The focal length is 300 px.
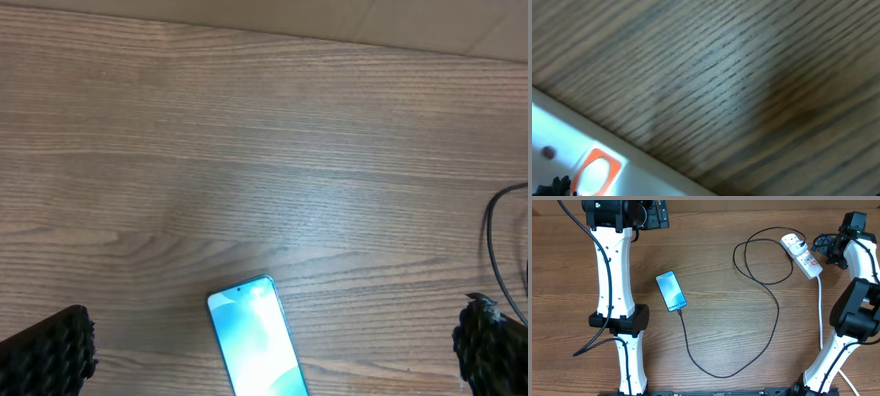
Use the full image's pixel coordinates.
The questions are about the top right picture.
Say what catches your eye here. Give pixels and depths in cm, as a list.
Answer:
- socket [547, 165]: 14.2 cm

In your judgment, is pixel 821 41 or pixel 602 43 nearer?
pixel 821 41

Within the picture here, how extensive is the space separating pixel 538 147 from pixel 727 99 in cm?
9.2

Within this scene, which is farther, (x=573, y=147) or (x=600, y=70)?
(x=600, y=70)

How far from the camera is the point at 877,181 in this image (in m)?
0.14

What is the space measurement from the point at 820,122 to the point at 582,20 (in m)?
0.14

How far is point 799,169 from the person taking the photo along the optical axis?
0.495 ft

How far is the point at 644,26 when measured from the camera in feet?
0.54

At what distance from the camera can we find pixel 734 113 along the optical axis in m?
0.16

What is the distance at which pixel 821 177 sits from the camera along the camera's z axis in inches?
5.86

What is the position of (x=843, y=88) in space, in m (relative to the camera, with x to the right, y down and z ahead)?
(0.068, -0.005, 0.145)

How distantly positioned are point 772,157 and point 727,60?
0.180 feet

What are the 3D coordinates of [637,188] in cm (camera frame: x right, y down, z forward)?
(-3.1, 4.1, 14.2)

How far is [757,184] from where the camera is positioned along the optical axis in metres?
0.15

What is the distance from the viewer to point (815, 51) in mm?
147

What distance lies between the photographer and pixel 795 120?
0.15 metres

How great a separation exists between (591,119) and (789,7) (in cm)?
12.1
